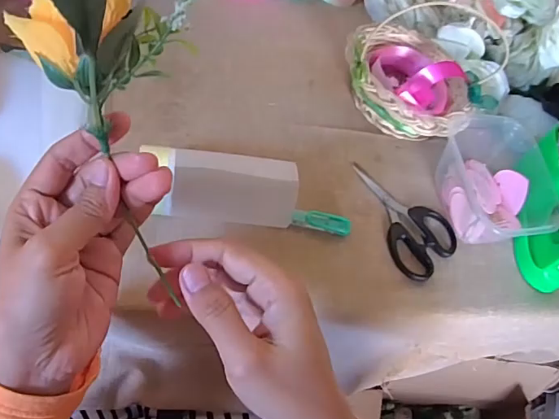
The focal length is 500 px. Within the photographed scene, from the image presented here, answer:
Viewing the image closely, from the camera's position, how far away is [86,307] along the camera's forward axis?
230 mm

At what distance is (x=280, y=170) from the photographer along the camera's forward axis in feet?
1.203

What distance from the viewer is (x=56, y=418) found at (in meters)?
0.232

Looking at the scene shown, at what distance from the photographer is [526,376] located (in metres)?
0.723

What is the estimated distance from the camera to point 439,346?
46.1 cm
